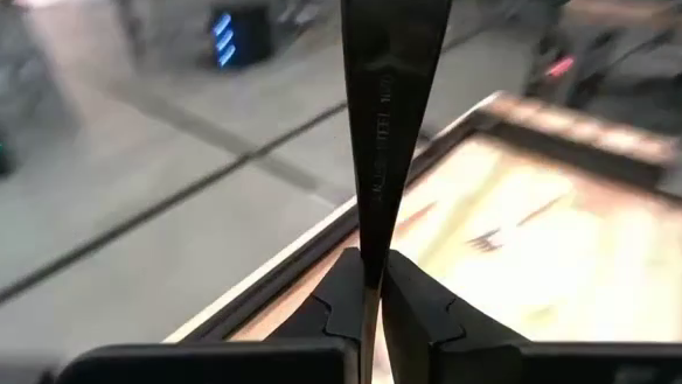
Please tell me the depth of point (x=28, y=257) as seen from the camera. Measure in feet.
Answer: 5.1 ft
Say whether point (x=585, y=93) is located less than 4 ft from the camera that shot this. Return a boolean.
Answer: false
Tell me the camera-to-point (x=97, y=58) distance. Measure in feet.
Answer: 11.3 ft
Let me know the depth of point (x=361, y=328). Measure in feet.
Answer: 0.2 ft
